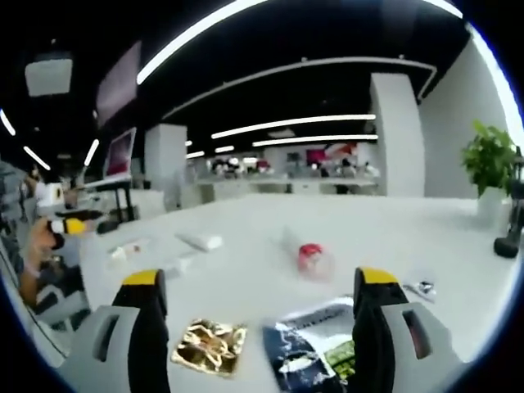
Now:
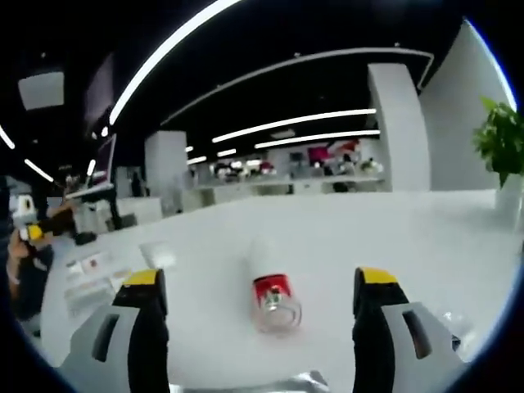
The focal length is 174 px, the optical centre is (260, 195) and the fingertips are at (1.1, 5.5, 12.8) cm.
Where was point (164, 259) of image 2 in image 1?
[212, 242]
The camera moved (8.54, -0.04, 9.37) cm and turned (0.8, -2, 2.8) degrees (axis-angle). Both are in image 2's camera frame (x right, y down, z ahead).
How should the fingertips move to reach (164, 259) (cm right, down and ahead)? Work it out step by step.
In image 1: (212, 242)
Lens distortion: too large to triangulate
Depth ≈ 25.3 cm
Right of the camera ≈ -16.4 cm
Down from the camera ≈ 10.9 cm
From the fingertips = (right, down, depth) - fingertips = (-16.4, 10.9, 25.3) - (1.1, 5.5, 12.8) = (-17.5, 5.4, 12.5) cm
Is that point where the fingertips would close? no
